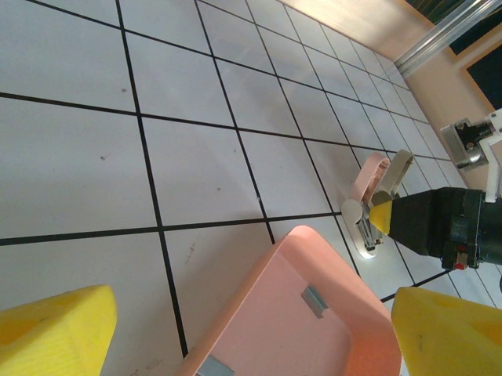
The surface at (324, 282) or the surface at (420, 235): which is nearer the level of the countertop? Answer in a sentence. The one that's lower is the surface at (324, 282).
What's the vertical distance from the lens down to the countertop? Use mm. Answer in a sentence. The camera is 201 millimeters above the countertop.
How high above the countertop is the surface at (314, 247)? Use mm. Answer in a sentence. The surface at (314, 247) is 37 millimeters above the countertop.
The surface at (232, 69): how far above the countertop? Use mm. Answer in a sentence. Measured up from the countertop, the surface at (232, 69) is at 0 millimeters.
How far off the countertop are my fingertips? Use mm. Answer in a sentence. The fingertips are 121 millimeters off the countertop.
